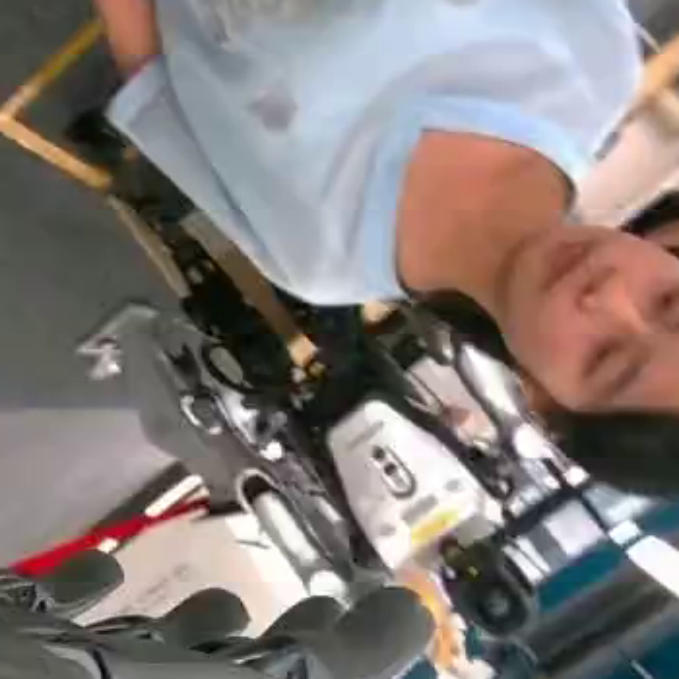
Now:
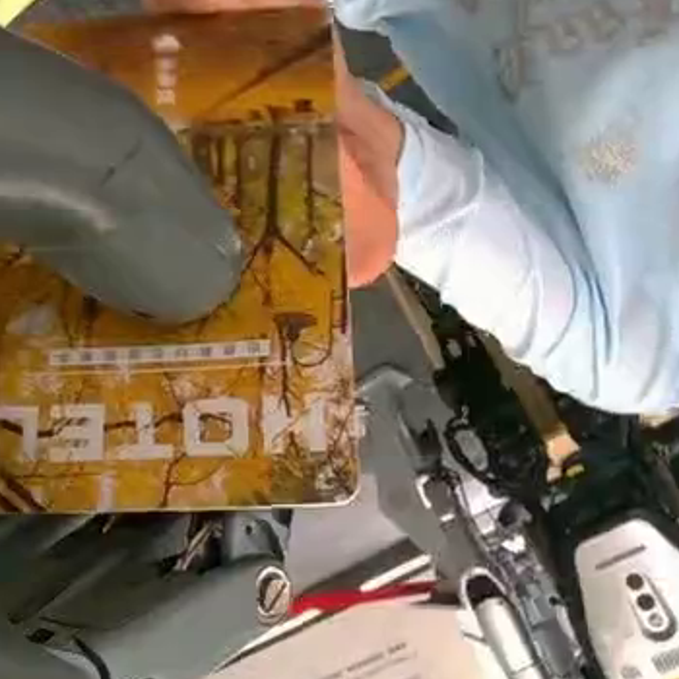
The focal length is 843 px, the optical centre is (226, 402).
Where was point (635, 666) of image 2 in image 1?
[389, 523]
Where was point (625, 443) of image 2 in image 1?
[354, 339]
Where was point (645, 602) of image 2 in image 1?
[389, 469]
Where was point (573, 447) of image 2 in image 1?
[312, 349]
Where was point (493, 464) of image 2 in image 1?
[248, 375]
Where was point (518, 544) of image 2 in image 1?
[273, 451]
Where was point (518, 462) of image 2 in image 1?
[270, 369]
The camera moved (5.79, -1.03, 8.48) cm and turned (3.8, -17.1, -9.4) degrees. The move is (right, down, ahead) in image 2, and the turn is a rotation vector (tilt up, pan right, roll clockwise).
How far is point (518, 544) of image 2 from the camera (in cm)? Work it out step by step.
Match in image 1: (273, 451)
Lens distortion: small
Corrected for the turn = (273, 451) rotated by (-3.8, 17.1, 9.4) degrees = (523, 542)
Shift in x = 523 - 518 = 5 px, too small to triangulate
Depth ≈ 181.9 cm
